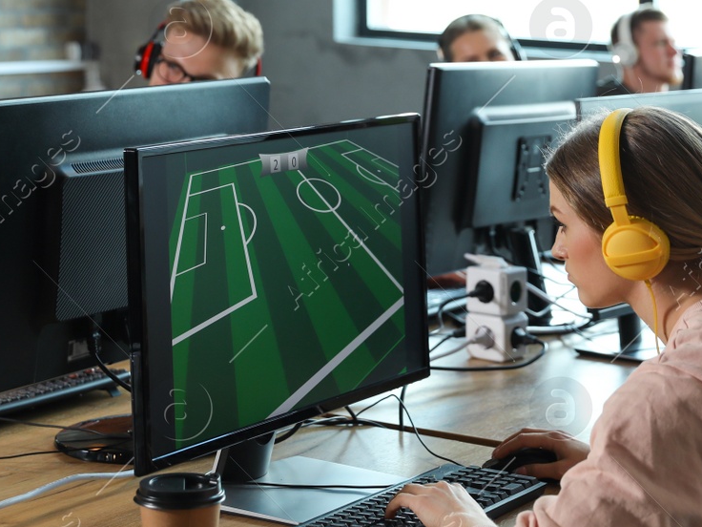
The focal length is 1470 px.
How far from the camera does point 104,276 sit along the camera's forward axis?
74.2 inches

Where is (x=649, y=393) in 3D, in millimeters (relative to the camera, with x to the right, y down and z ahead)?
(269, 117, 1323)

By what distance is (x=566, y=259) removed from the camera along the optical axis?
1.57 metres

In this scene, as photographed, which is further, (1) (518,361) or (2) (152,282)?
(1) (518,361)

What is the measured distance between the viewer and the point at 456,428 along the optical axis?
2.02 m

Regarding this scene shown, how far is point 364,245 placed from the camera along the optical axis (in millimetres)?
1780

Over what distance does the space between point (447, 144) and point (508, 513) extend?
0.98m

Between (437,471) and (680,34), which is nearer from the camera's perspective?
(437,471)

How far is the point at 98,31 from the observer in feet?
19.3

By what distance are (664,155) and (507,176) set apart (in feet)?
3.98

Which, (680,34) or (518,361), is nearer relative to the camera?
(518,361)

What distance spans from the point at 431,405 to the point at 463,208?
1.83ft

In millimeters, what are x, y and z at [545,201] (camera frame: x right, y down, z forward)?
(371, -118, 2794)

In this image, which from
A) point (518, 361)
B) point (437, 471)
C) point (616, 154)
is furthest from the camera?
point (518, 361)

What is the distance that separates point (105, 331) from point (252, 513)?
399mm

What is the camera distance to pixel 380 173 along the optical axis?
181cm

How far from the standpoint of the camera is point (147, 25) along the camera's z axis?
5767mm

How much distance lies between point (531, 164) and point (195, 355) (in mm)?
1299

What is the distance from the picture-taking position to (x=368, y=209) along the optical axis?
1.79 metres

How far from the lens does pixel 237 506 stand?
1679 mm

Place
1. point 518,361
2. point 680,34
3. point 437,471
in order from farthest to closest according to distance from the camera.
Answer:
point 680,34 > point 518,361 > point 437,471

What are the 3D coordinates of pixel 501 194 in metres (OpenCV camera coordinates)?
(0.27, -0.13, 2.66)

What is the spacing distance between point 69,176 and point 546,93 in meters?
1.20
